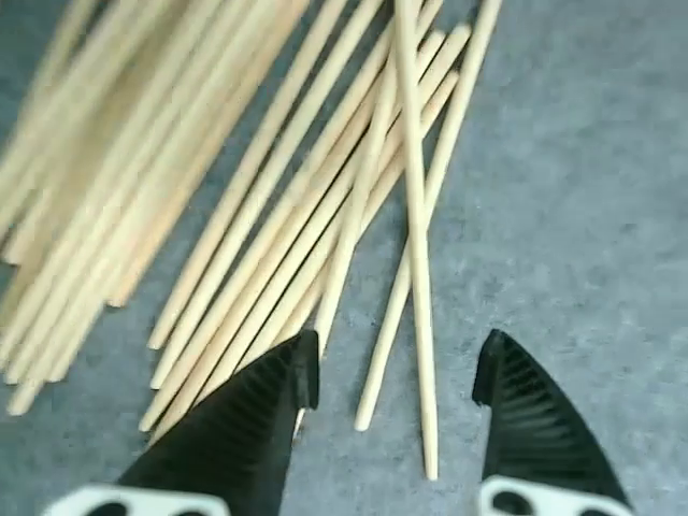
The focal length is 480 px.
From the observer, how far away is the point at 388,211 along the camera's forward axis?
17.9cm

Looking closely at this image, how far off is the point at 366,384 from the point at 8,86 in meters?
0.16

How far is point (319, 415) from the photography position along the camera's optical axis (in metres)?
0.19

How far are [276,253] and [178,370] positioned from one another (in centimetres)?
5.6

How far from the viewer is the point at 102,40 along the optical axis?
154 millimetres

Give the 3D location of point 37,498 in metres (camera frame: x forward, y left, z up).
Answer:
(0.182, 0.121, -0.091)

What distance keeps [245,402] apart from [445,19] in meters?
0.14

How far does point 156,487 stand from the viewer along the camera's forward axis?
79 mm

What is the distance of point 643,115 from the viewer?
0.19m

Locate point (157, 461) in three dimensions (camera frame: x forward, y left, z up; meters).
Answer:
(0.084, 0.034, -0.035)

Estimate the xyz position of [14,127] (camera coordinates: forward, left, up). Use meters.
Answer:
(0.156, 0.111, 0.042)

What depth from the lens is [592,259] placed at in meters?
0.19

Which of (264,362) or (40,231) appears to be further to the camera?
(40,231)

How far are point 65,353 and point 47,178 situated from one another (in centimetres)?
6.0

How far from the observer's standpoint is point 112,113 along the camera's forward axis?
0.520ft

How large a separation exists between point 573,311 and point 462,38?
0.11m

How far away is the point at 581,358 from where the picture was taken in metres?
0.20

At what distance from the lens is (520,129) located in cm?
18.1

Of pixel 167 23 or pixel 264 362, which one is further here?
pixel 167 23

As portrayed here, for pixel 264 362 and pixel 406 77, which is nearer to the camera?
pixel 264 362

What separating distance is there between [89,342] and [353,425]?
4.02 inches
